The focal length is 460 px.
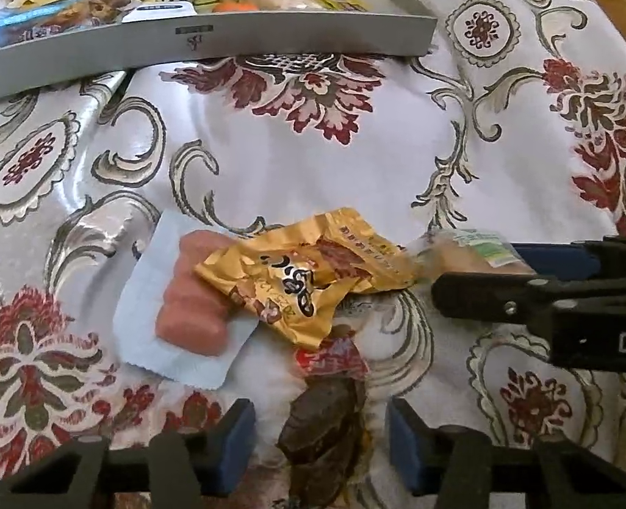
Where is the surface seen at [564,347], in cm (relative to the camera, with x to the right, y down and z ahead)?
(7.2, 2.5, 11.4)

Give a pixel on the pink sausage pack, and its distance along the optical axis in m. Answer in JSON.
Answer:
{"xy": [189, 315], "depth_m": 0.186}

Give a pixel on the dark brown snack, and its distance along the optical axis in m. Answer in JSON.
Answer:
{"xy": [323, 444], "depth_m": 0.137}

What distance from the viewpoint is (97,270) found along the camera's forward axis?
7.62 inches

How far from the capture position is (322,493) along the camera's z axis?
131 mm

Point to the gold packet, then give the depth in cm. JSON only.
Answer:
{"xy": [299, 282], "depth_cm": 19.3}

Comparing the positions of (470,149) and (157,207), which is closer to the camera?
(157,207)

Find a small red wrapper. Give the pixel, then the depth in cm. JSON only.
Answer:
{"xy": [330, 358], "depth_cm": 18.0}

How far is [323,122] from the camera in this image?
267 millimetres

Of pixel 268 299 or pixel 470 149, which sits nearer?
pixel 268 299

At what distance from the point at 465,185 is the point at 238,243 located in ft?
0.521

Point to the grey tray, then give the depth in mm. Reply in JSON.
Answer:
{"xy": [195, 47], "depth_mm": 267}

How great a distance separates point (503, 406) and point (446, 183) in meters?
0.156

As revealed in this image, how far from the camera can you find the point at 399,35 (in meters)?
0.310

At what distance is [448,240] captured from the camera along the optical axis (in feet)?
0.663

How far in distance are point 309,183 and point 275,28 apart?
0.115 meters

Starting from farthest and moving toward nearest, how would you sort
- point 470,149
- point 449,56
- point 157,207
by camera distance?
point 449,56 → point 470,149 → point 157,207

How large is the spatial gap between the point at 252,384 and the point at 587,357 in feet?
0.406

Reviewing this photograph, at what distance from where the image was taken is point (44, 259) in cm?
18.4

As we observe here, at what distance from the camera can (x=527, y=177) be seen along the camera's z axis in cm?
26.7

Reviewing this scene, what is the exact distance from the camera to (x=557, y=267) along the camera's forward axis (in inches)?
7.92

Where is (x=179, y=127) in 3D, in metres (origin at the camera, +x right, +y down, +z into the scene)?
(-0.076, -0.073, 0.243)

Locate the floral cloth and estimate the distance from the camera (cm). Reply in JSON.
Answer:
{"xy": [293, 148], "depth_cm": 26.0}
